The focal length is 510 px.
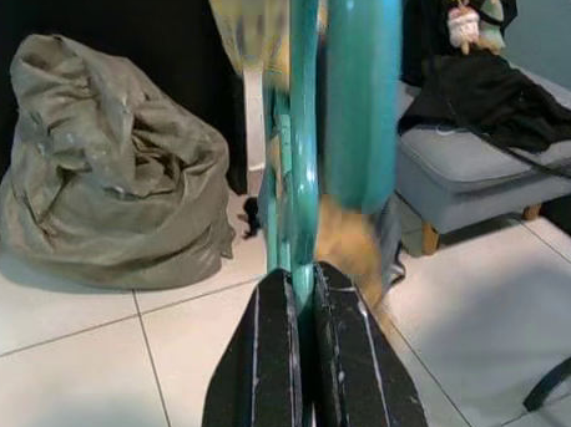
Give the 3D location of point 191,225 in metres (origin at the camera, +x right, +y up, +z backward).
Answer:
(-0.208, -0.026, -1.129)

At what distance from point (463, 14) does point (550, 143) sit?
0.375 meters

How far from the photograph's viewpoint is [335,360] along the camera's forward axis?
0.076 metres

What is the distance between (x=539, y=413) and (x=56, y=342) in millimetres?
1003

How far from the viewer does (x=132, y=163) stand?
1008 mm

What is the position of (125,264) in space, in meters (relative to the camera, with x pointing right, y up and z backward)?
(-0.350, -0.111, -1.104)

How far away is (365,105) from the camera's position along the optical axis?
0.221 ft

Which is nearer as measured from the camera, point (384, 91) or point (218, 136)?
point (384, 91)

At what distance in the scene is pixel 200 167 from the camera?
3.625ft

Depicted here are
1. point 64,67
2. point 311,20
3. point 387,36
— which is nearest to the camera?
point 387,36

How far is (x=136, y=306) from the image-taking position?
45.11 inches

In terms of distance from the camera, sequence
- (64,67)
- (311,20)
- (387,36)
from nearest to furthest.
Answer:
(387,36), (311,20), (64,67)

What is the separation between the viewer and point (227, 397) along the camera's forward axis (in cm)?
7.3

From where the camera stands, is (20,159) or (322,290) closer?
(322,290)

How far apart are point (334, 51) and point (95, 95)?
3.528 feet

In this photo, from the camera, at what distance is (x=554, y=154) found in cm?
115.6

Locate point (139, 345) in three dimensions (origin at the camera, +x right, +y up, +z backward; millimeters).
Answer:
(-311, -282, -1074)

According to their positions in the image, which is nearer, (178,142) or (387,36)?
(387,36)

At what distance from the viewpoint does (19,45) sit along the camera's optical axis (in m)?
1.049

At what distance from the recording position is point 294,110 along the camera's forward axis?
9.2 centimetres

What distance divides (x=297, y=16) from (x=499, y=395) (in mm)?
1141

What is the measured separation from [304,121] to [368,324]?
0.121 ft

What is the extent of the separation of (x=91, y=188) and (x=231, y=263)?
0.401m
